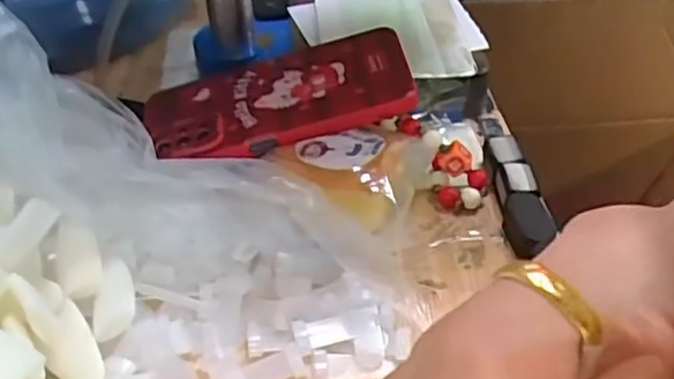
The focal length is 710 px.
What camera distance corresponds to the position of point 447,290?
0.36m

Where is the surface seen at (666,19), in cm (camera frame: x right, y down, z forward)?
(40.7, -21.0, 87.2)

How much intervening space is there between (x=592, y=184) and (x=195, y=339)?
77.4 cm

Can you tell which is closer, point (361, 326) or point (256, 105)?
point (361, 326)

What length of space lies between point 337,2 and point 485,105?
14.0 cm

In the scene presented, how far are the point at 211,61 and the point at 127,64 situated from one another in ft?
0.30

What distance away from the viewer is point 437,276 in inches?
14.36

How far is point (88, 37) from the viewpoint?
19.30 inches

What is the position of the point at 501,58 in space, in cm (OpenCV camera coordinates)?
(19.4, -15.5, 83.4)

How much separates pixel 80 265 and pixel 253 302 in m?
0.08

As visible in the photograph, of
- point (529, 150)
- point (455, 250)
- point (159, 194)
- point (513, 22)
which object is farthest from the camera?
point (529, 150)

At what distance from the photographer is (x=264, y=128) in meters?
0.40

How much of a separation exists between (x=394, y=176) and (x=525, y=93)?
1.756 feet

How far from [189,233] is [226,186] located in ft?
0.14

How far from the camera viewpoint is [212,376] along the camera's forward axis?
0.32m

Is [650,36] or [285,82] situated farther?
[650,36]

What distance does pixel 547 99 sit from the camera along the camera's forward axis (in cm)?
88.3

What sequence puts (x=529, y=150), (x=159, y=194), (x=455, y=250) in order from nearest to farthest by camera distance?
(x=159, y=194) → (x=455, y=250) → (x=529, y=150)

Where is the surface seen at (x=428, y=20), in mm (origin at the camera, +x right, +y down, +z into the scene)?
(63, -116, 484)

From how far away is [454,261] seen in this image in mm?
376

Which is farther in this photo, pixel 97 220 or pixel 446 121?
pixel 446 121

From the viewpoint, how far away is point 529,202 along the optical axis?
382 mm

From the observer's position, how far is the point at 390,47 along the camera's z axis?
0.43 m
